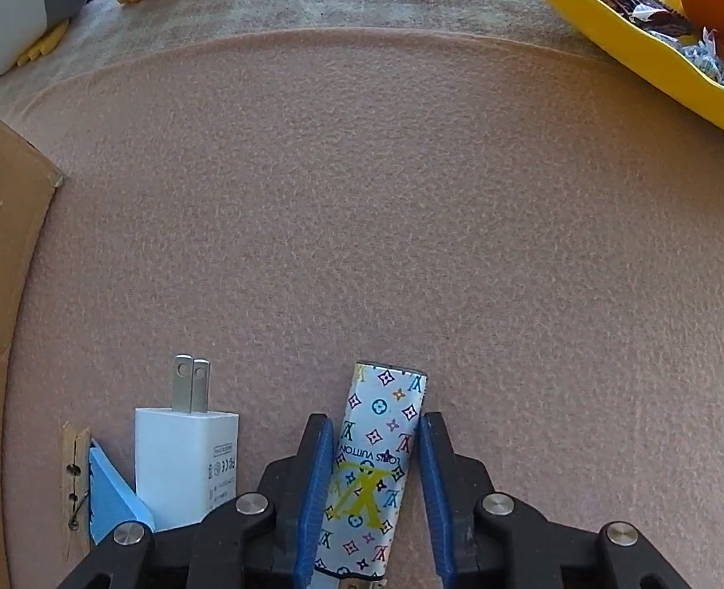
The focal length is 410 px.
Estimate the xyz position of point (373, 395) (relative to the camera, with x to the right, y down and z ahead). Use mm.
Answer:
(3, 30, 119)

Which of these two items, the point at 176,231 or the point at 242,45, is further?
the point at 242,45

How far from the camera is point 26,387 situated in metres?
0.143

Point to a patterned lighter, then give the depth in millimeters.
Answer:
(372, 477), 111 millimeters

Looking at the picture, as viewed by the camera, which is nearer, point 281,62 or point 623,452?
point 623,452

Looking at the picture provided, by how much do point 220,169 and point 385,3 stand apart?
0.131 meters

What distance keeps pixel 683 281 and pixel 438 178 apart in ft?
0.353

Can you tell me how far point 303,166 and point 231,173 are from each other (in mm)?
30

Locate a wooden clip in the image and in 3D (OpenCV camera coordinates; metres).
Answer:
(74, 477), at (-0.109, 0.066, 0.115)

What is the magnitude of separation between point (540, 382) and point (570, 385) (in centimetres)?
1.1

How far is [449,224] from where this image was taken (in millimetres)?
142

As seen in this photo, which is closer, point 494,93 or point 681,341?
point 681,341

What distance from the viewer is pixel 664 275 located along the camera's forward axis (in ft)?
0.423

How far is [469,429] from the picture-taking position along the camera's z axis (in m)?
0.123

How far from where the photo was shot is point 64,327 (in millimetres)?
148

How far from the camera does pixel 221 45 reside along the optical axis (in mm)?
182

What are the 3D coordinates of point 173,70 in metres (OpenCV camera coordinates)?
(-0.102, -0.122, 0.182)

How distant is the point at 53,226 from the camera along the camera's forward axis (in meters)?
0.164

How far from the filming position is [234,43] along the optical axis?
0.597ft

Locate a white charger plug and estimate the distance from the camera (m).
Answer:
(186, 464), 0.096 m

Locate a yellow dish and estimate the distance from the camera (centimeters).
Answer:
(671, 77), 11.1 centimeters
